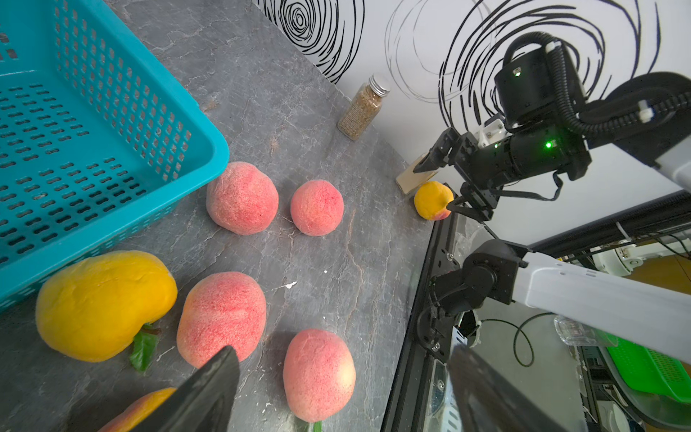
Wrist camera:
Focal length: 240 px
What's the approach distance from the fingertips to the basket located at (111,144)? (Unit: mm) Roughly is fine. 208
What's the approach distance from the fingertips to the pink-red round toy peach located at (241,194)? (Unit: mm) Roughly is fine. 175
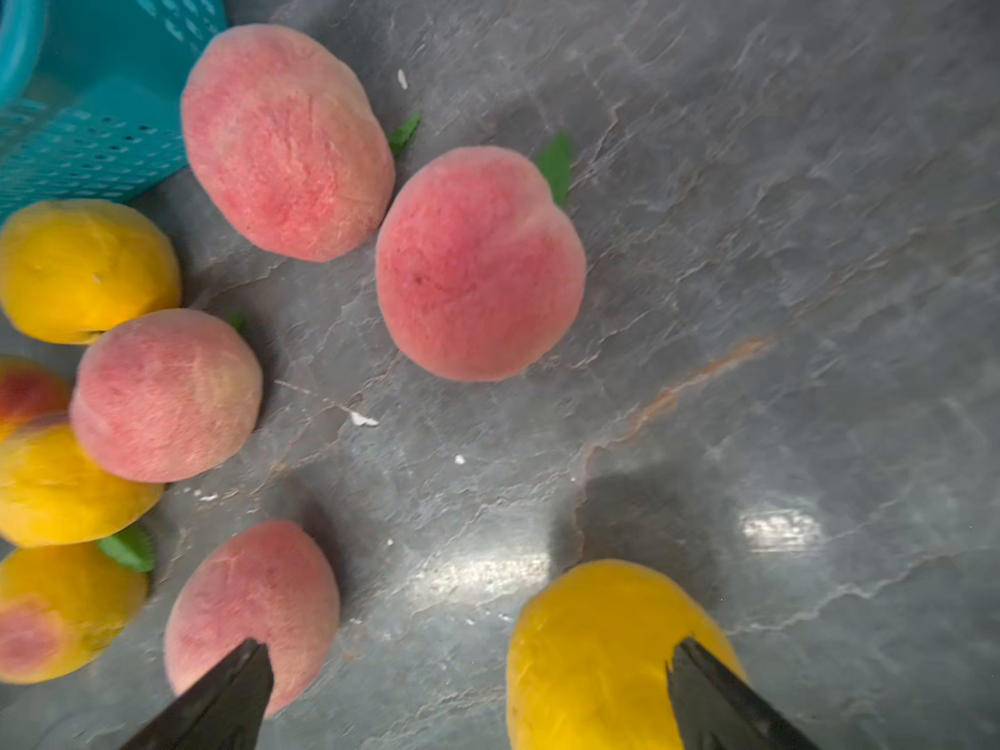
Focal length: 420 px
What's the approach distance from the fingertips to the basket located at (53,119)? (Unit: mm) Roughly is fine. 124
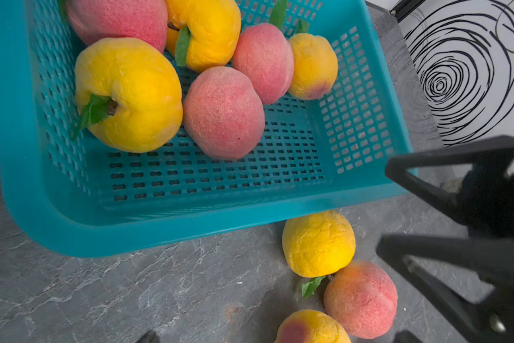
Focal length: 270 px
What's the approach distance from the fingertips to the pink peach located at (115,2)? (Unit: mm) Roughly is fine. 166
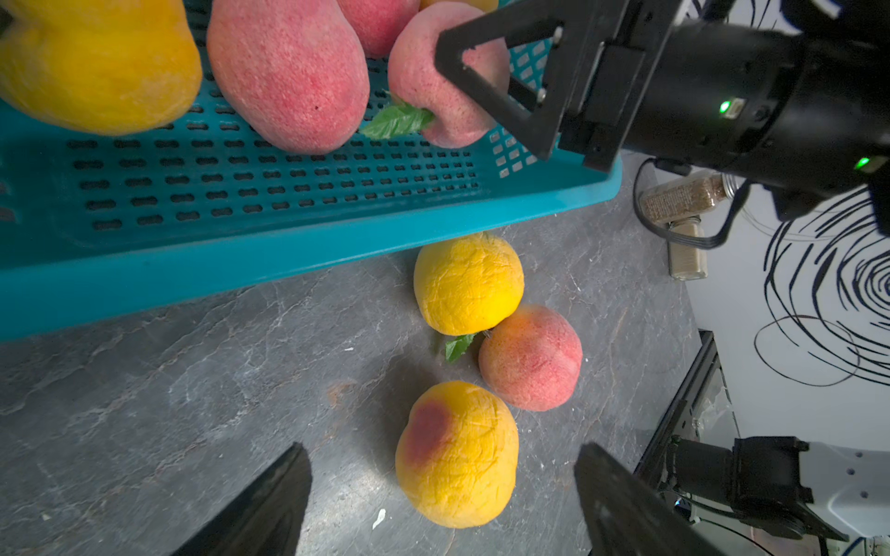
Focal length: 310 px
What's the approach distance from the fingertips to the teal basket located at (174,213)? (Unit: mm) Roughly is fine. 95
